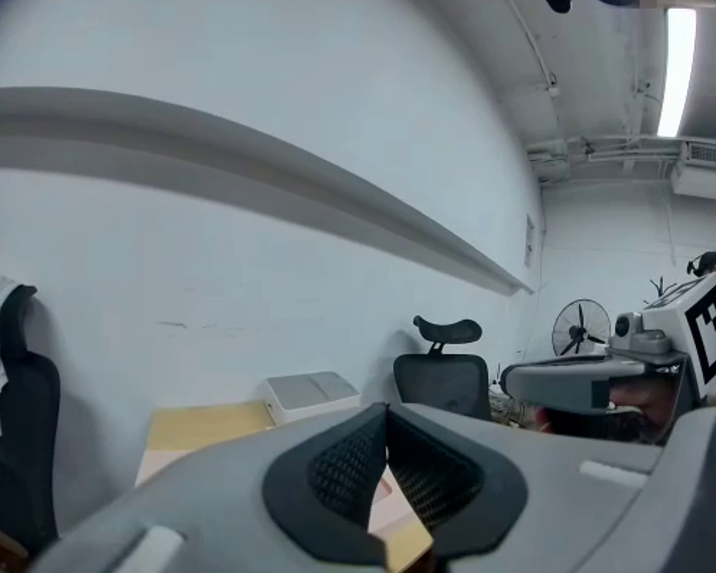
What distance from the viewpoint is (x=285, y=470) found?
1.93 inches

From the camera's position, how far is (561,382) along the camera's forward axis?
101 mm

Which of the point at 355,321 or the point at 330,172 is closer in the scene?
the point at 330,172

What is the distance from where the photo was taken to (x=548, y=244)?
2.54 metres

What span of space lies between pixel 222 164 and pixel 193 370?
1.990 ft

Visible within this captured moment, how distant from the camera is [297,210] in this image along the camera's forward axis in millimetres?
713

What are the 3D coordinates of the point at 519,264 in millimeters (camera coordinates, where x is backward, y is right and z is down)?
(-1838, 1613, -247)

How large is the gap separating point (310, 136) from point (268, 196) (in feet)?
0.74

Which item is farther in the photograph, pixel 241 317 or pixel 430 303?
pixel 430 303

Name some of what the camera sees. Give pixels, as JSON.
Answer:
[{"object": "table", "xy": [190, 429]}]

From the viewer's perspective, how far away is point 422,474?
66 millimetres

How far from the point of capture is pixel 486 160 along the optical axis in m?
1.25

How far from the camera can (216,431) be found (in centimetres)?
47.5

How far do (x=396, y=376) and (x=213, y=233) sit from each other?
0.82 meters

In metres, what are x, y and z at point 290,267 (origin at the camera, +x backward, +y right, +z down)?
(-0.716, -0.225, -0.065)

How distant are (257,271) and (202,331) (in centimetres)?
24.2

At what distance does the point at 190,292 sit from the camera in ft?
1.79
